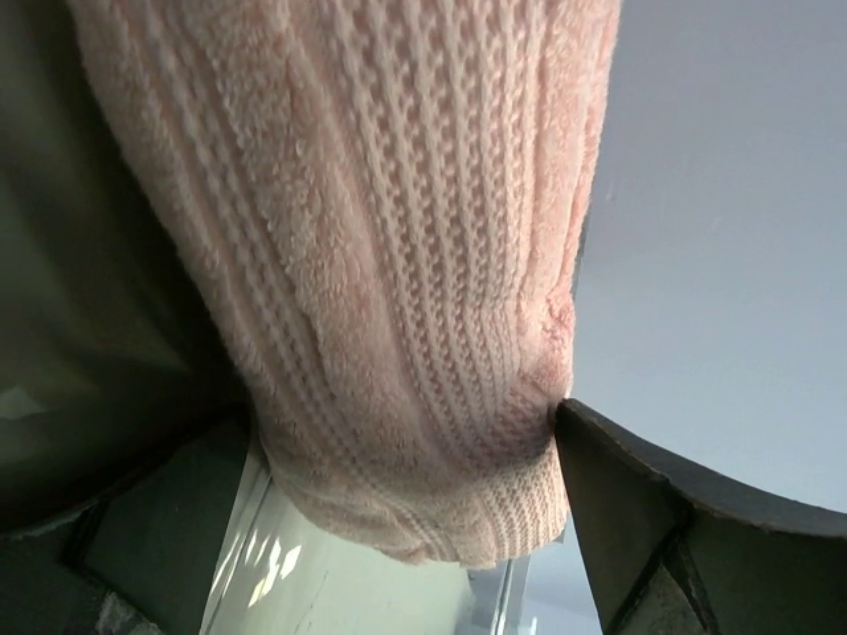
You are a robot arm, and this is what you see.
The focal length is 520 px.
From fingertips to the towel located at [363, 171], what's the distance?
a: 12.4cm b: 8.2cm c: 18.5cm
b

